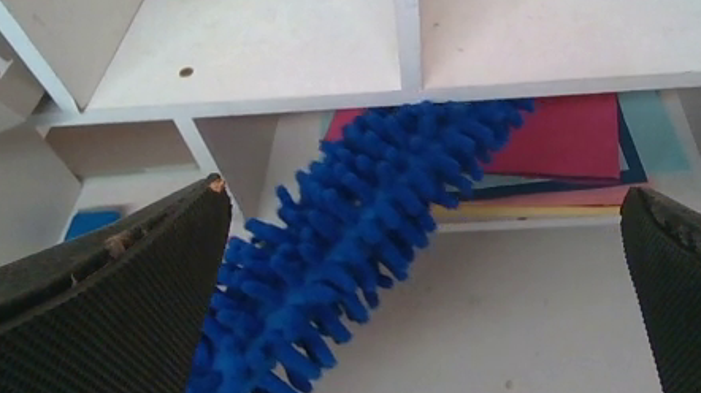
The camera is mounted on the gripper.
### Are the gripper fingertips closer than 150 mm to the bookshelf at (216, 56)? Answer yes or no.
No.

